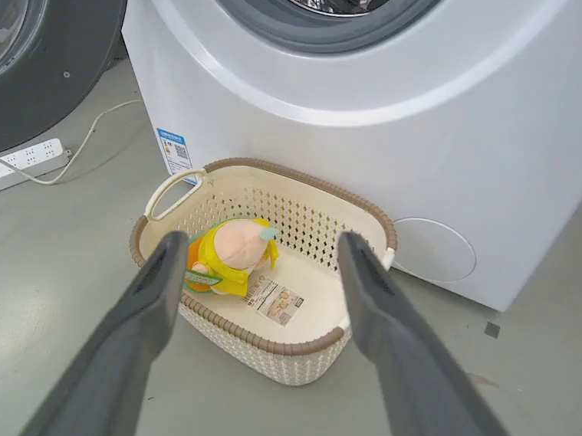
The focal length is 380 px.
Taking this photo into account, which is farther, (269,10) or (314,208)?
(314,208)

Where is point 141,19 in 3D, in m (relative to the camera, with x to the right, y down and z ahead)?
(-0.208, -0.278, 0.505)

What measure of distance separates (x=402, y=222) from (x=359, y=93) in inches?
6.73

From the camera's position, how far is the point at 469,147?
38.5 cm

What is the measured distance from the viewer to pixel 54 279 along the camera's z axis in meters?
0.60

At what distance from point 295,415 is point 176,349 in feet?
0.60

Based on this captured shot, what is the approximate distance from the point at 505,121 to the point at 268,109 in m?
0.27

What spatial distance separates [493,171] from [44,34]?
508 mm

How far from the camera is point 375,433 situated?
43.7cm

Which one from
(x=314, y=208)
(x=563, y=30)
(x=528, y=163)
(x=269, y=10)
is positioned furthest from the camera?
(x=314, y=208)

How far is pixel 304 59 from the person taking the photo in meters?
0.44

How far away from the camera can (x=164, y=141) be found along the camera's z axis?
67.0cm

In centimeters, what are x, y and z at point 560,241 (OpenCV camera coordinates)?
(42.3, 3.8, 62.8)

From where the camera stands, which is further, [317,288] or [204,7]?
[317,288]

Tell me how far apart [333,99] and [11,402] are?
0.57 m

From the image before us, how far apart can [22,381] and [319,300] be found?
1.422 feet

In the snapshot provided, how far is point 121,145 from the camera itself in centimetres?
89.4

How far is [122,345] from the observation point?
0.07m

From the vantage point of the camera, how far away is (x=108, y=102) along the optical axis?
3.504 ft

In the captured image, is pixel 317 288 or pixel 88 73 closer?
pixel 88 73

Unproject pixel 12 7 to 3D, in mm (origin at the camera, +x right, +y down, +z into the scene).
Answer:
(-298, -228, 369)

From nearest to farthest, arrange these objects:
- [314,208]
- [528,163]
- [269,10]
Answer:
[528,163]
[269,10]
[314,208]

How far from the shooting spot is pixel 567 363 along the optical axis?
1.608ft
